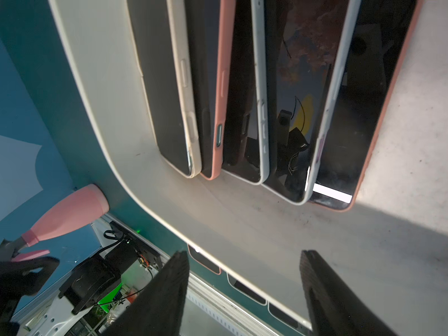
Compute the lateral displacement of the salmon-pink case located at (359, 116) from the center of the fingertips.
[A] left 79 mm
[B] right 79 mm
[B]
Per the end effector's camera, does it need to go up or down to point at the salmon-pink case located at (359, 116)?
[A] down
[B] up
[B]
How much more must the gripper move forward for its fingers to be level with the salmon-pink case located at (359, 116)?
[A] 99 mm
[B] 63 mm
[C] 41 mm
[B]
